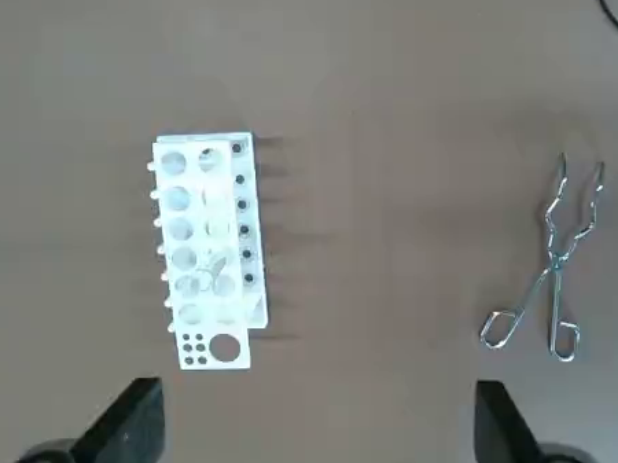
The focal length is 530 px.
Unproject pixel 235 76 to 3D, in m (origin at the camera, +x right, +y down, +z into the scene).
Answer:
(-0.075, -0.160, 0.551)

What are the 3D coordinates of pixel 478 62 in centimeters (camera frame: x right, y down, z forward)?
(17.1, -17.0, 51.9)

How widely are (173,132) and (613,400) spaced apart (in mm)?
584

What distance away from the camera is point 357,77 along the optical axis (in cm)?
53.7

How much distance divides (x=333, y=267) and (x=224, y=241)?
143 millimetres

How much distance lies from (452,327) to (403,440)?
0.159 m

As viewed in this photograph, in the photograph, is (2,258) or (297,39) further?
(2,258)

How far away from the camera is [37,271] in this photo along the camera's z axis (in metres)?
0.636

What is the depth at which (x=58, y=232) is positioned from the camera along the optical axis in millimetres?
620

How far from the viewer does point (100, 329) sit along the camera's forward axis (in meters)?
0.648

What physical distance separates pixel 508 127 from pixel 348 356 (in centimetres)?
31.2

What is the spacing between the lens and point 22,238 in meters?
0.627

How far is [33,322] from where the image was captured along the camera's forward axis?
0.654 meters

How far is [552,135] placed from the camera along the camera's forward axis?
52.9 cm

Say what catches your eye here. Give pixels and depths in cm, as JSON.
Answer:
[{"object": "white test tube rack", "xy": [210, 249], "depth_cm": 50.3}]

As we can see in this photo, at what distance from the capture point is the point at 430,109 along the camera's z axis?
0.537 meters

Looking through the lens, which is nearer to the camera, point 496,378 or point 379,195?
point 379,195
